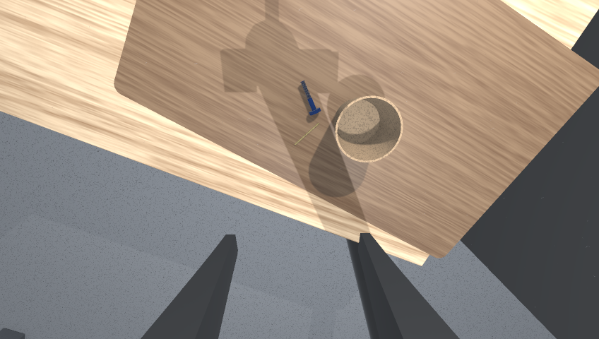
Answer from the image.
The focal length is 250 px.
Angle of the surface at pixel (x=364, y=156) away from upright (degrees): 4 deg
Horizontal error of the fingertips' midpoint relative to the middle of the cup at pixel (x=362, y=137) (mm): 93 mm
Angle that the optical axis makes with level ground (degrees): 71 deg
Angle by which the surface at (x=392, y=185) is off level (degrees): 0 deg
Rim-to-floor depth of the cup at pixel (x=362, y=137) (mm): 81 mm
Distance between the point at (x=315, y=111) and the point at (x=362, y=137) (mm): 91 mm
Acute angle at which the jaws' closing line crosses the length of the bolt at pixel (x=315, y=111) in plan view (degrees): 66 deg
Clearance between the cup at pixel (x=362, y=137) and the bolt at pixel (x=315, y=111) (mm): 24 mm
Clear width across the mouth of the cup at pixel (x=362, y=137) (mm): 83 mm
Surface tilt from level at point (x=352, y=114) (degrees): 0 deg
